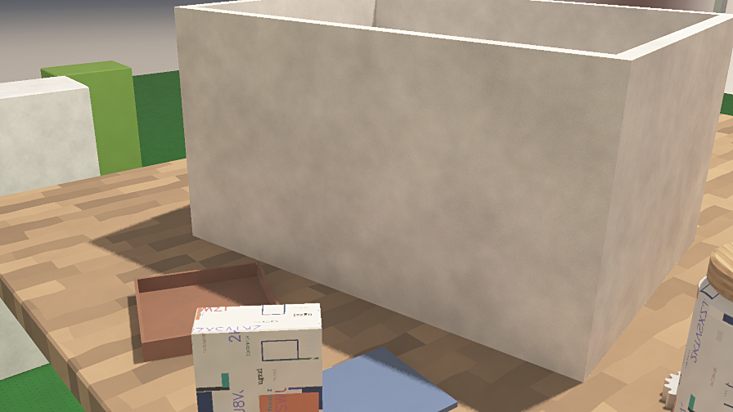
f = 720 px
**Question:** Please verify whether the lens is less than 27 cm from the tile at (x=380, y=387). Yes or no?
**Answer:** no

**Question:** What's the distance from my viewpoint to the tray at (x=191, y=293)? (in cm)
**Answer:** ~60 cm

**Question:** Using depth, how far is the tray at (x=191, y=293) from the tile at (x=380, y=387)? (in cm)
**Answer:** ~20 cm

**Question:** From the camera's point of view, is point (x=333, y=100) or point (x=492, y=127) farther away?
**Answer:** point (x=333, y=100)

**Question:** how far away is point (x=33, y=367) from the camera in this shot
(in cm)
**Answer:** ~173 cm

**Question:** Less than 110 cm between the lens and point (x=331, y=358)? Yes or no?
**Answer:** yes

